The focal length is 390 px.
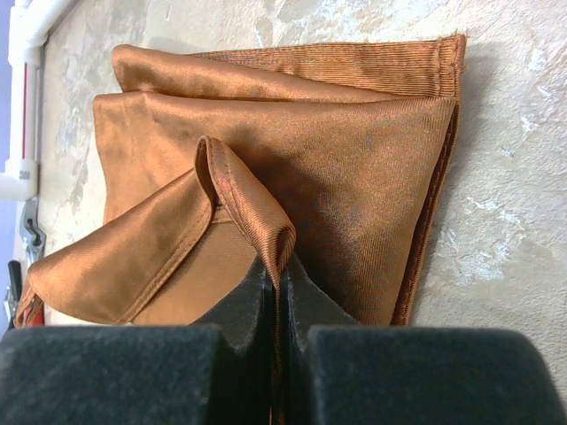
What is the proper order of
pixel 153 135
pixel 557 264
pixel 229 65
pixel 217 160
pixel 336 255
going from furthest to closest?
pixel 153 135 → pixel 229 65 → pixel 217 160 → pixel 336 255 → pixel 557 264

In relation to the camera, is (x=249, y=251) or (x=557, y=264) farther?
(x=249, y=251)

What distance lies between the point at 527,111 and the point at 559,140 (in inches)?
0.43

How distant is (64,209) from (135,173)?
18.9 cm

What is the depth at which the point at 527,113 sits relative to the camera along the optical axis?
0.10 meters

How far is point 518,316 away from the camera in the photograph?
0.319ft

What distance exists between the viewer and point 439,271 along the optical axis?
0.11 metres

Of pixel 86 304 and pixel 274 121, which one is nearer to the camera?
pixel 274 121

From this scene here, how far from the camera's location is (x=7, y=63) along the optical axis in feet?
1.83

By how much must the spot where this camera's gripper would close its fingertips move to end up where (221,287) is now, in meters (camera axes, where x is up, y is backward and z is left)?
(-0.017, -0.031, 0.027)

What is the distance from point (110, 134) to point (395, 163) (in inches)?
8.74

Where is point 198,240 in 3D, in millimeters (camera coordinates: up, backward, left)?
(-14, -191, 42)

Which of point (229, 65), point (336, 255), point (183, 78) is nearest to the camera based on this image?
point (336, 255)

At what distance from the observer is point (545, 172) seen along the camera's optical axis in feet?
0.31

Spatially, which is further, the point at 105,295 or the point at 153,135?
the point at 153,135

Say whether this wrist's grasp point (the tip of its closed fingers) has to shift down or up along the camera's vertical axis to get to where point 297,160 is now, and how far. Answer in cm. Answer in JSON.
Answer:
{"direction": "up", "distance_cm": 3.7}

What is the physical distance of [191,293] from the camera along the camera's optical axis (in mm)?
194

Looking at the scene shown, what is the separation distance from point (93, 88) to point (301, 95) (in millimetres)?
262

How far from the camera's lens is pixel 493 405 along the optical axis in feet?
0.10

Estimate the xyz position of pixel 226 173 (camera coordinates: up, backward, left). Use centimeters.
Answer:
(1.6, -15.3, 2.3)

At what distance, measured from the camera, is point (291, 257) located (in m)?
0.13

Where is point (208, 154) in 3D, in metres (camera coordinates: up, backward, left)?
(0.025, -0.168, 0.033)

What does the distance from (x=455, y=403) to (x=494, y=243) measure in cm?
8.4

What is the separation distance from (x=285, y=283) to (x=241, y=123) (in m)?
0.09

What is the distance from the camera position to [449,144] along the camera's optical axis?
0.11 metres

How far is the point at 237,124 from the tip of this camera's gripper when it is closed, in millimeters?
61

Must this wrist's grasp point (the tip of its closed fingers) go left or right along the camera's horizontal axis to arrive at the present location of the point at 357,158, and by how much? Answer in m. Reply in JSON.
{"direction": "right", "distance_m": 0.027}
